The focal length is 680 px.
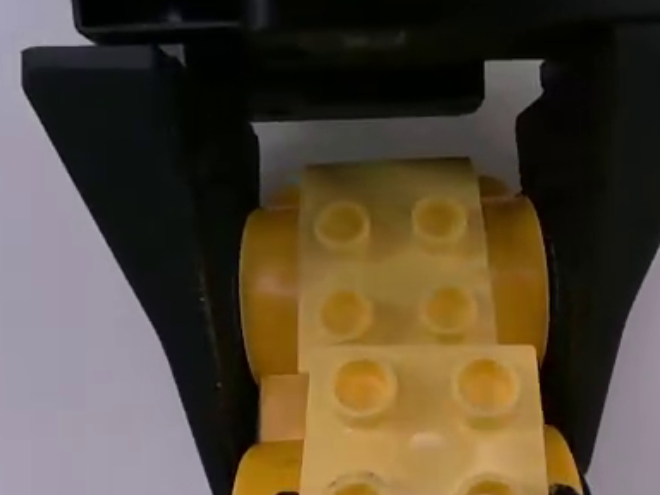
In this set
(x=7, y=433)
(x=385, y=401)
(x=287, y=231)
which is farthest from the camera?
(x=7, y=433)

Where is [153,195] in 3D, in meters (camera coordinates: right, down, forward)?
(-0.024, -0.007, 0.098)

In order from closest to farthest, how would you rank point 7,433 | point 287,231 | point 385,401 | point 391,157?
1. point 385,401
2. point 287,231
3. point 7,433
4. point 391,157

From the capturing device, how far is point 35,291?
0.163 meters

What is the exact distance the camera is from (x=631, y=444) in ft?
0.424

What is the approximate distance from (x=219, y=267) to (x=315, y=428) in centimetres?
3.1

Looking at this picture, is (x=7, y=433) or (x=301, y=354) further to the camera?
(x=7, y=433)

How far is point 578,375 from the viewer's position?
0.353 feet

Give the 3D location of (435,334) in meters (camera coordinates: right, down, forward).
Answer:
(0.016, 0.013, 0.101)

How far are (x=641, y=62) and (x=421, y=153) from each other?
0.275 feet

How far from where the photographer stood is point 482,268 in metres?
0.105

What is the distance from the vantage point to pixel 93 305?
15.9 centimetres

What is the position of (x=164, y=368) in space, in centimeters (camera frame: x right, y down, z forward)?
(-3.5, 2.6, 15.0)

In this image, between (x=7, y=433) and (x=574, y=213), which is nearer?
(x=574, y=213)

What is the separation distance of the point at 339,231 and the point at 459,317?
0.077 feet

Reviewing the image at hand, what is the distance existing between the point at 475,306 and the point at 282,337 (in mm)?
32

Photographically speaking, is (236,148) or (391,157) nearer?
(236,148)

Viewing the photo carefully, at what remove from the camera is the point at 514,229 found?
0.110m

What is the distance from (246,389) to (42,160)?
9.8 cm

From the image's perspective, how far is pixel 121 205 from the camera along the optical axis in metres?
0.099

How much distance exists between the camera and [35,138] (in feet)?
0.607

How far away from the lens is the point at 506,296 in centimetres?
10.7
